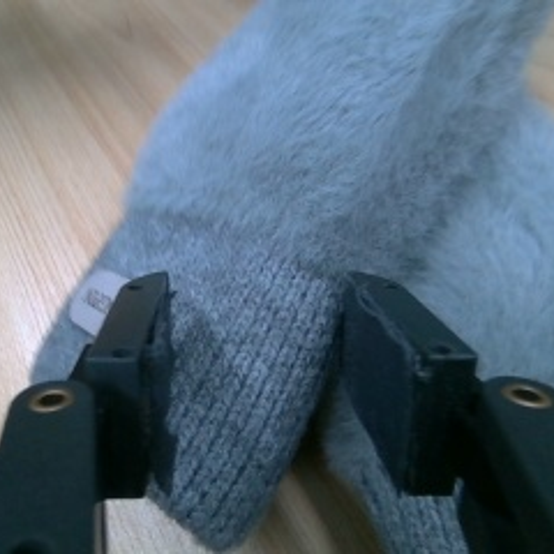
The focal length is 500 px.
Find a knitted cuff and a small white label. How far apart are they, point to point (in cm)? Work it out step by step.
Knitted cuff: pixel (252, 305), depth ≈ 10.5 cm
Small white label: pixel (98, 294), depth ≈ 13.1 cm
Offset in the image plane ≈ 3.8 cm
Depth offset = 13.1 - 10.5 = 2.6 cm
Total distance = √(offset in the image plane² + depth offset²) = √(3.8² + 2.6²) = 4.6 cm
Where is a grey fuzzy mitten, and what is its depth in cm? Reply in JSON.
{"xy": [328, 130], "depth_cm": 12.9}
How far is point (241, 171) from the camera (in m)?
0.135
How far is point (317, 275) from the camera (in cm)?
10.9
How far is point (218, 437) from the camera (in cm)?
9.4
